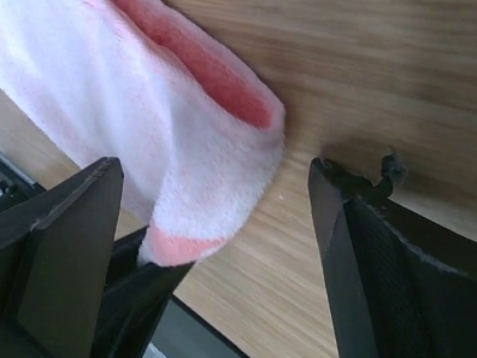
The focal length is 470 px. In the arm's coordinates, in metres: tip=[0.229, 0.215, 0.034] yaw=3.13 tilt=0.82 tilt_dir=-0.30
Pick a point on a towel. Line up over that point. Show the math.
Towel: at (110, 70)
Where the gripper would land: (229, 159)
Offset right in the picture ≈ -0.068 m
Offset up in the picture ≈ 0.002 m
Picture right, in the arm's axes = (cos(yaw), sin(yaw)) = (cos(3.13), sin(3.13)) = (-1.000, 0.012)
Picture up, in the arm's axes = (-sin(yaw), cos(yaw)) = (-0.012, -1.000)
Move = offset right × picture right + offset up × picture up = -0.068 × (-1.000, 0.012) + 0.002 × (-0.012, -1.000) = (0.068, -0.003) m
New position = tip + move = (0.229, 0.215) + (0.068, -0.003) = (0.297, 0.212) m
Distance to move = √(0.068² + (-0.003)²) = 0.068 m
Lined up before the move (within 0.02 m)? 0.068 ≥ 0.02, so no
